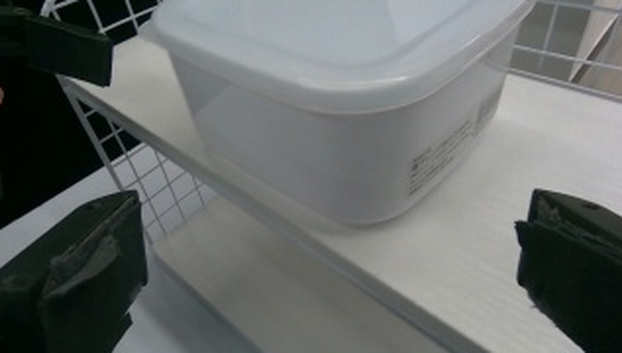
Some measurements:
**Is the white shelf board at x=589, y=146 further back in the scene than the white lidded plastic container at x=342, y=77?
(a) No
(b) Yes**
b

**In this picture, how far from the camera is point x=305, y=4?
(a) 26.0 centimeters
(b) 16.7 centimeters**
b

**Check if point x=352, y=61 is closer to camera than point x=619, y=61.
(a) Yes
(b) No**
a

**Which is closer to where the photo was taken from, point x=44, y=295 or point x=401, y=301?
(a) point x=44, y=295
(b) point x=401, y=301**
a

